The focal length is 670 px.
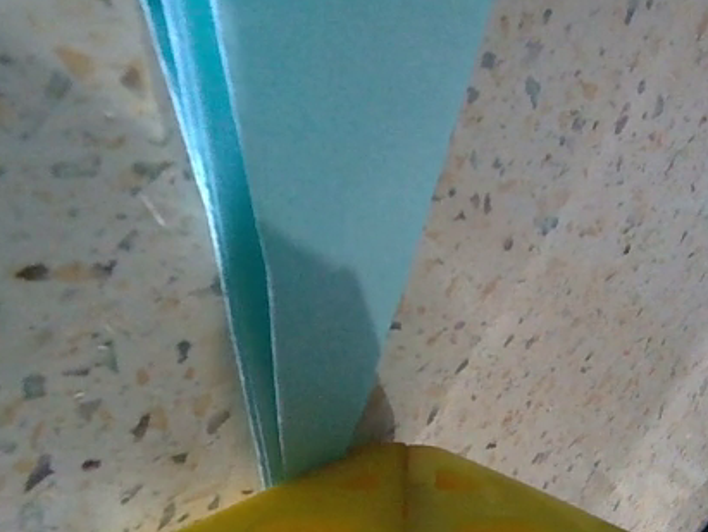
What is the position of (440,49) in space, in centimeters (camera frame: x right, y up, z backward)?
(0.9, 2.2, -6.6)

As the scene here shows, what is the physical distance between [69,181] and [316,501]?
0.04m

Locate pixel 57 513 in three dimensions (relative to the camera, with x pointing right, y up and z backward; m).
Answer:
(-0.027, -0.022, -0.063)

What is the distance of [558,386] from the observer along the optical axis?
0.12m

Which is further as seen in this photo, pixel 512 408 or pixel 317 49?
pixel 512 408

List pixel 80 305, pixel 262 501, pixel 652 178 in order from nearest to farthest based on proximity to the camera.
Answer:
pixel 80 305, pixel 262 501, pixel 652 178

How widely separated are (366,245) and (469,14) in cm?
2.6

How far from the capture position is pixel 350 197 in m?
0.07

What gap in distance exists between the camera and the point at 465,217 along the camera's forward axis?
0.08 m

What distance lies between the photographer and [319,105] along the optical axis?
6.0cm

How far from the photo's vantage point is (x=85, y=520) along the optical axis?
0.215 ft

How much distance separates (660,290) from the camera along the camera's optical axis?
0.13 meters

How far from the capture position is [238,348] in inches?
2.65

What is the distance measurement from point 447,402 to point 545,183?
0.03 meters

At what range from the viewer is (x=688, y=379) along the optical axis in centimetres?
17.1

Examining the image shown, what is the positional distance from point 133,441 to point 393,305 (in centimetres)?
3.1

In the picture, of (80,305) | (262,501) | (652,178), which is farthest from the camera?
(652,178)

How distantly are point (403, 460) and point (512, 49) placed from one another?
5.1 centimetres

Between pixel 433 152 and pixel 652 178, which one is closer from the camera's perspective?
pixel 433 152

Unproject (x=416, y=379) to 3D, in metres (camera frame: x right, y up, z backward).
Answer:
(0.008, -0.015, -0.090)

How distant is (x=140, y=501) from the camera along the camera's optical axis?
0.07m

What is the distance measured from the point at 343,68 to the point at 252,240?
1.8cm
